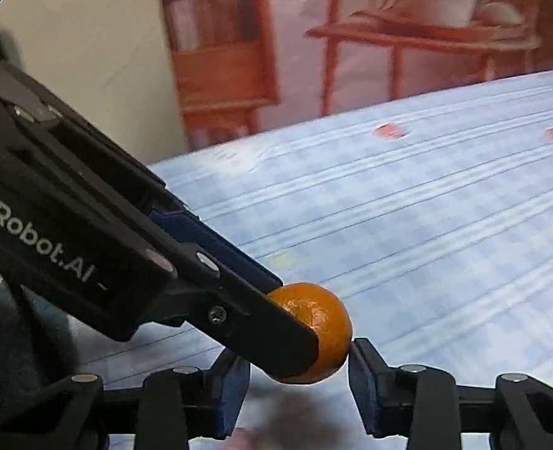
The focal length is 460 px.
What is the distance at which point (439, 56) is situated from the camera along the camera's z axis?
0.793 metres

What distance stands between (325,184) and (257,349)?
8.05 inches

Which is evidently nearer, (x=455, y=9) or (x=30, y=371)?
(x=30, y=371)

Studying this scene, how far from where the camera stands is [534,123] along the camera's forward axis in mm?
376

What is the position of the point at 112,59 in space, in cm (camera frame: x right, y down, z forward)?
(-32.5, -32.6, 84.1)

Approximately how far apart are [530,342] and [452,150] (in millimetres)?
188

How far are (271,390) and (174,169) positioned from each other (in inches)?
7.98

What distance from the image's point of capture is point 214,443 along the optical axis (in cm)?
16.9

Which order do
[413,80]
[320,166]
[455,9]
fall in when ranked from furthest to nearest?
[413,80], [455,9], [320,166]

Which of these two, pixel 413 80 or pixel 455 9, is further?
pixel 413 80

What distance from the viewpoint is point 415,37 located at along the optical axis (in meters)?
0.778

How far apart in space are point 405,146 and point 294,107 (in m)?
0.565

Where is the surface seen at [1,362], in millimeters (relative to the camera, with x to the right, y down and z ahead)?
(-136, 67, 194)

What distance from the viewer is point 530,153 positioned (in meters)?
0.331

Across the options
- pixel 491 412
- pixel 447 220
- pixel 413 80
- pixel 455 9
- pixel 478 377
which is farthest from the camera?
pixel 413 80

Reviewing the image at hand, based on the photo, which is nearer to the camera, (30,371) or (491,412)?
(491,412)

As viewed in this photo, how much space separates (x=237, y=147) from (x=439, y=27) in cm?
59.5

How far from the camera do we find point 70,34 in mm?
808

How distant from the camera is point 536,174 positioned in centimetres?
30.8

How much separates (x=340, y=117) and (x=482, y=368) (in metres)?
0.261

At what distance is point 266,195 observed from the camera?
1.000 feet

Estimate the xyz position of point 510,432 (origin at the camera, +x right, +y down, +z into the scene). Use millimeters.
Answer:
(40, 36, 68)

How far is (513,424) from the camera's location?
67 millimetres
